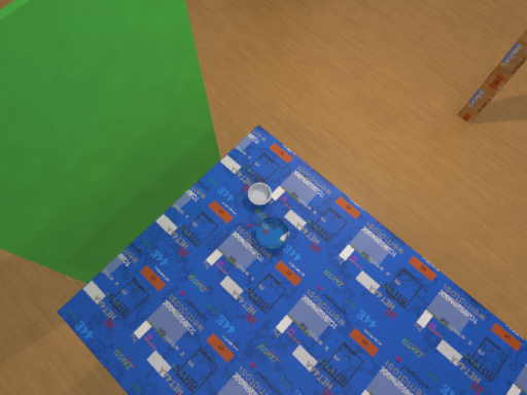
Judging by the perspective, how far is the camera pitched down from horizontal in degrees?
About 69°
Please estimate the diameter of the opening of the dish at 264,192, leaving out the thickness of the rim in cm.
About 6 cm
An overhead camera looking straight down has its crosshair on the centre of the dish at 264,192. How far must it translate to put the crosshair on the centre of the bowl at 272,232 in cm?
About 11 cm
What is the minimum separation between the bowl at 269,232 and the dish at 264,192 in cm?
About 4 cm
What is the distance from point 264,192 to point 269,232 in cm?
About 12 cm
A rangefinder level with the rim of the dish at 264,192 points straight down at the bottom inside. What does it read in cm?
About 2 cm
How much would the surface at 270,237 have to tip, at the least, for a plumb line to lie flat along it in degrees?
About 90°
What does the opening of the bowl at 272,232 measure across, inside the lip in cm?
About 8 cm
